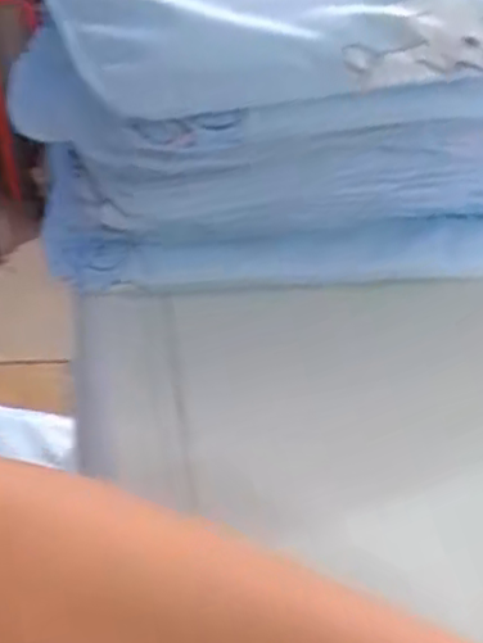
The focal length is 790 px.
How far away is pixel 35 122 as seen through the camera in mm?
481

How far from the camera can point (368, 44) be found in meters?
0.416

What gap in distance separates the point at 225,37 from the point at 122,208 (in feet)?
0.388

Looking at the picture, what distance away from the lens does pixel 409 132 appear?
446 millimetres

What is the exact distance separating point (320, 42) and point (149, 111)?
98 mm

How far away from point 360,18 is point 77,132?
17.1 centimetres

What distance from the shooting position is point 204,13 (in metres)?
0.435

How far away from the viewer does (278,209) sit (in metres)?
0.480

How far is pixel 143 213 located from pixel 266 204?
0.073 metres

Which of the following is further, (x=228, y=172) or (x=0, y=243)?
(x=0, y=243)

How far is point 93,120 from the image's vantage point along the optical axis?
17.35 inches

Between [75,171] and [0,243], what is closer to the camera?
[75,171]

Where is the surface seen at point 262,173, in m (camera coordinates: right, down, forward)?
(0.012, -0.083, 0.451)

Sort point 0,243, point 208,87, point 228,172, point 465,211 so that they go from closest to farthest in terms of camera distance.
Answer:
1. point 208,87
2. point 228,172
3. point 465,211
4. point 0,243

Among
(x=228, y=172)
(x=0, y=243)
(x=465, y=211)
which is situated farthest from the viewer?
(x=0, y=243)

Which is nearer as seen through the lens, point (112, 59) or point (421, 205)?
point (112, 59)

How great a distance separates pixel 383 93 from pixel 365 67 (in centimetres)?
1.6

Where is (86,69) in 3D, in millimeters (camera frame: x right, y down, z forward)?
(-83, -135, 435)

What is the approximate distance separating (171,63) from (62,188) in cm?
13.0

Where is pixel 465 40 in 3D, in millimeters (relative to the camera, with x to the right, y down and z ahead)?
(123, -153, 435)

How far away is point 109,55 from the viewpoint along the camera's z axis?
1.383ft

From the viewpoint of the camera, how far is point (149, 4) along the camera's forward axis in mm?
435

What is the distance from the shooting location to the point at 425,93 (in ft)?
1.383
